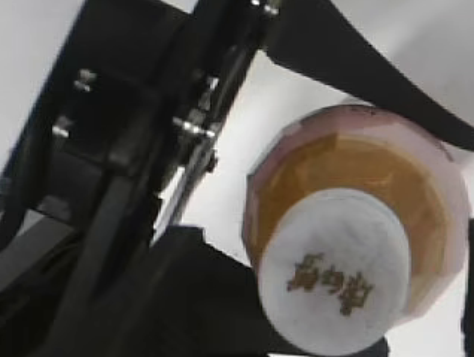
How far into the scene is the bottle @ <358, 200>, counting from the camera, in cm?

~15.0 centimeters

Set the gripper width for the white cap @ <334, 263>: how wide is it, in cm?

~2.9 centimeters

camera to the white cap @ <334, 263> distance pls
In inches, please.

~5.6 inches

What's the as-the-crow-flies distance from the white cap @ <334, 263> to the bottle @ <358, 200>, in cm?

~1.5 centimeters

